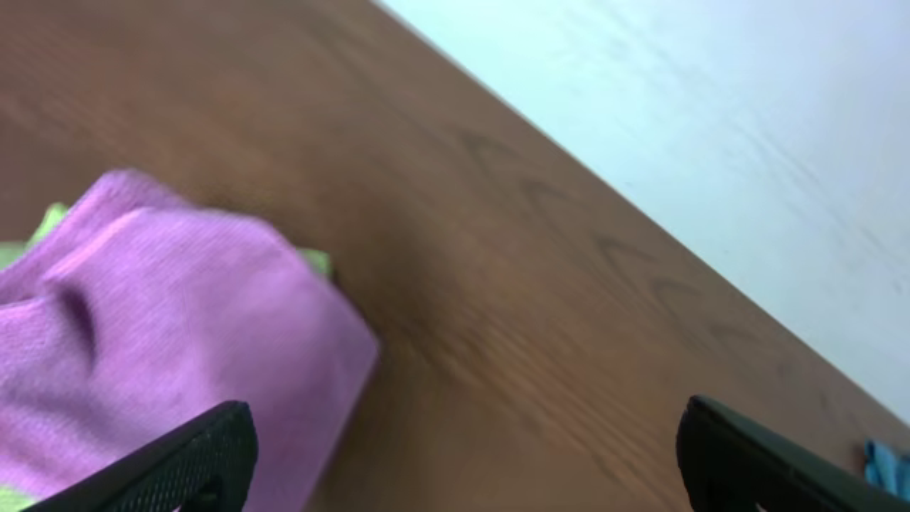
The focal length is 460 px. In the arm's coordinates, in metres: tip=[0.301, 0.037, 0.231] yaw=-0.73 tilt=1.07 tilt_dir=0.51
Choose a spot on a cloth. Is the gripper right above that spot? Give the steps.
Cloth: pixel (172, 342)
Spot straight below the gripper: (290, 471)
Gap right in the image ≈ -0.060 m
Gap up in the image ≈ 0.046 m
Image right, in the arm's axes = (cos(yaw), sin(yaw)) = (cos(-0.73), sin(-0.73)) = (0.745, -0.667)
Image up, in the arm's axes = (-sin(yaw), cos(yaw)) = (0.667, 0.745)
Move = gap right · image right + gap up · image up = -0.060 · (0.745, -0.667) + 0.046 · (0.667, 0.745) = (-0.014, 0.074) m
Goal = tip + move = (0.301, 0.037) + (-0.014, 0.074) = (0.287, 0.111) m
Distance to move = √((-0.014)² + 0.074²) = 0.075 m
Lined up (within 0.02 m)? 0.075 ≥ 0.02, so no
